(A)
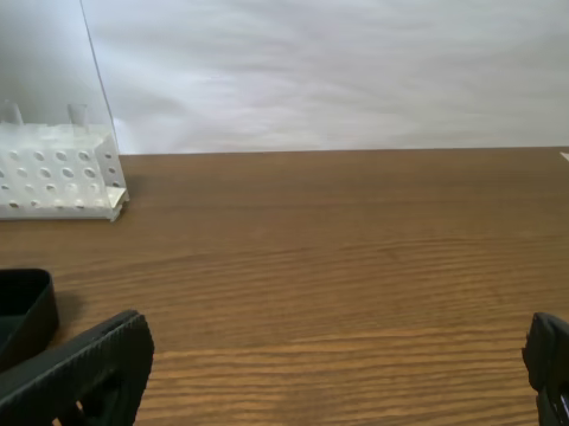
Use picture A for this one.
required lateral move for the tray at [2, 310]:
left
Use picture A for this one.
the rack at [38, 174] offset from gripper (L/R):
left: 13 in
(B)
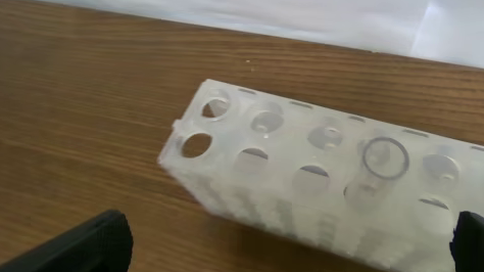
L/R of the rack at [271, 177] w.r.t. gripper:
left
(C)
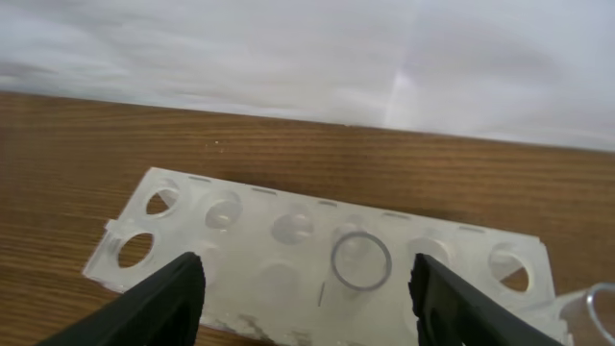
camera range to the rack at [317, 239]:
5 in
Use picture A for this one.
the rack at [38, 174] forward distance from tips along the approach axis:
12 in
